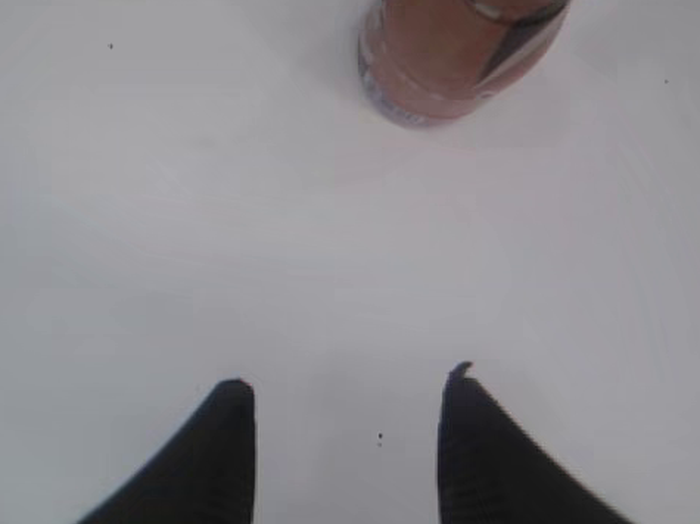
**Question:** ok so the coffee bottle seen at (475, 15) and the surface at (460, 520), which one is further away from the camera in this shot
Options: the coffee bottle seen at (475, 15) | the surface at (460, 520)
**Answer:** the coffee bottle seen at (475, 15)

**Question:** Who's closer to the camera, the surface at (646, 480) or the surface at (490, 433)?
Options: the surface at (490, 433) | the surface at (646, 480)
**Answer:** the surface at (490, 433)

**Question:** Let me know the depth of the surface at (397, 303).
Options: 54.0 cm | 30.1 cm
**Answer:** 30.1 cm

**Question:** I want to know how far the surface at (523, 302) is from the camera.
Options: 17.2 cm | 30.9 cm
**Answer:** 30.9 cm

